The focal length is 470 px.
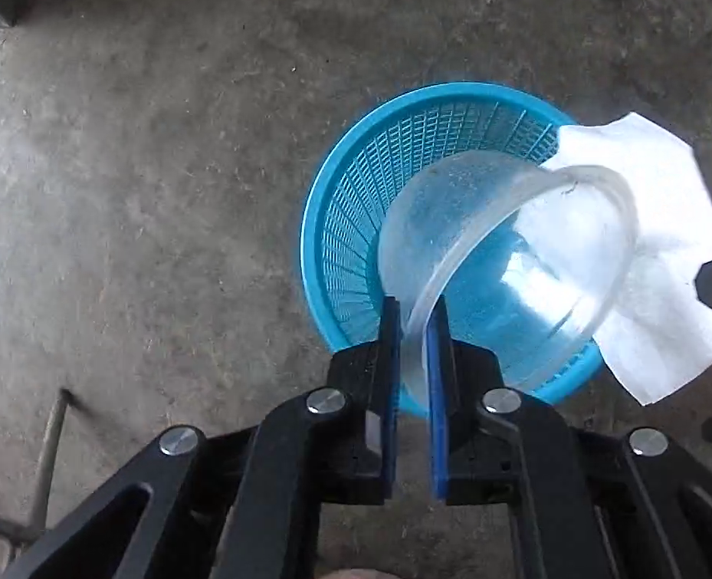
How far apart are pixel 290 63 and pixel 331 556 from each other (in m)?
0.63

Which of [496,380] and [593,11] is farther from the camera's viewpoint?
[593,11]

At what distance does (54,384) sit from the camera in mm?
553

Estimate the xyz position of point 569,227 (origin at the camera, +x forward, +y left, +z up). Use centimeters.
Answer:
(14.5, -7.1, 1.9)

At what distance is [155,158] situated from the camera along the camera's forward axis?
562 millimetres

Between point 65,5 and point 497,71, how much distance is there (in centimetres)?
72.8

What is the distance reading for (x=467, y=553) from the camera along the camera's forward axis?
0.52m

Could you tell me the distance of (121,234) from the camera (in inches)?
21.99

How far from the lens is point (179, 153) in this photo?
56.0 cm

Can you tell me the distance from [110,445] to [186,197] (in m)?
0.35

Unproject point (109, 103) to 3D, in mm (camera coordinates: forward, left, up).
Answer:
(571, 361, 242)

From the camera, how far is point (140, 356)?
0.55 m

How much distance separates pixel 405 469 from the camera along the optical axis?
526 mm

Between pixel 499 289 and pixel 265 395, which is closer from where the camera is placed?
pixel 499 289

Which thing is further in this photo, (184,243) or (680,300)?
(184,243)

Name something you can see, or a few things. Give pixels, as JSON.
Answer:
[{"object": "napkin", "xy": [649, 244]}, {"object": "clear plastic bowl", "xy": [512, 261]}, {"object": "metal frame leg", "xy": [44, 460]}, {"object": "blue mesh basket", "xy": [350, 199]}]

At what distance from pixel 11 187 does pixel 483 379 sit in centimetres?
75.4

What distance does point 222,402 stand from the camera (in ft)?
1.77
